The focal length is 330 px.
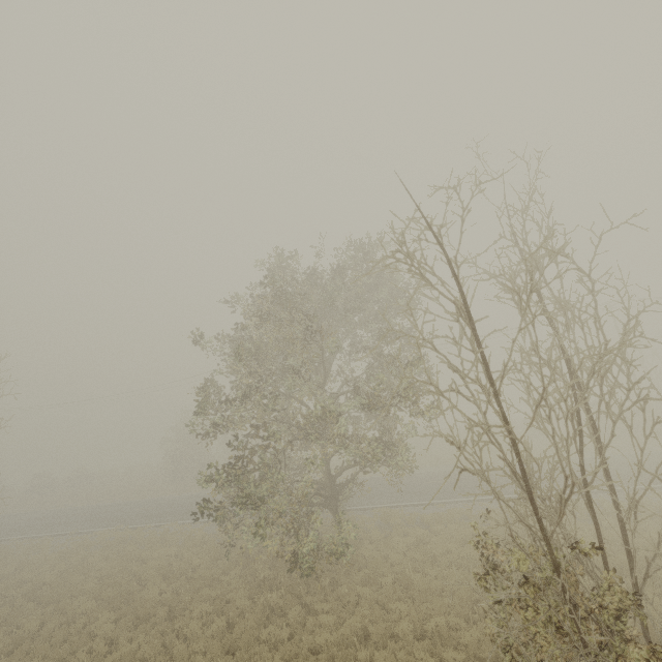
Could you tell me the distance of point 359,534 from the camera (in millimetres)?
16562

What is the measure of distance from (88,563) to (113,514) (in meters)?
9.65

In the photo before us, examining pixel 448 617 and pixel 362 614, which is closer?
pixel 448 617

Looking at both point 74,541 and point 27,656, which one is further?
point 74,541

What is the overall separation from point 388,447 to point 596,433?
826cm

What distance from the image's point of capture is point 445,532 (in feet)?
50.9

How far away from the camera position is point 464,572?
11906 mm

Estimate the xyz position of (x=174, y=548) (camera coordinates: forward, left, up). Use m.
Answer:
(17.48, 8.28, -11.50)

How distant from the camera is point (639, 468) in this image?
6215mm

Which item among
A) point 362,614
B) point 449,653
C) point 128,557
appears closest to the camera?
point 449,653

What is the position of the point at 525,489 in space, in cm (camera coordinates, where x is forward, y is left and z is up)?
(481, -283, -231)

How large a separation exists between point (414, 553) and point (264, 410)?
8670 millimetres

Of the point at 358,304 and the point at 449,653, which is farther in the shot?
the point at 358,304

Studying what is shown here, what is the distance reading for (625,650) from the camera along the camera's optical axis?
4711 millimetres

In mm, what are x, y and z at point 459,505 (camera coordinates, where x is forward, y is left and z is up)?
(18891, -7350, -9947)

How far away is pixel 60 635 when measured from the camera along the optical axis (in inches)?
456

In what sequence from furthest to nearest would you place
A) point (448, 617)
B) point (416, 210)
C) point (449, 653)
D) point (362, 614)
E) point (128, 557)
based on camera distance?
point (128, 557), point (362, 614), point (448, 617), point (449, 653), point (416, 210)

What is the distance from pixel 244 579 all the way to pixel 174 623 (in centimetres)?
295

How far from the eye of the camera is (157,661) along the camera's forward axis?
963 cm

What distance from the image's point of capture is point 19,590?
15.8m

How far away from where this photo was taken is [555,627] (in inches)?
193
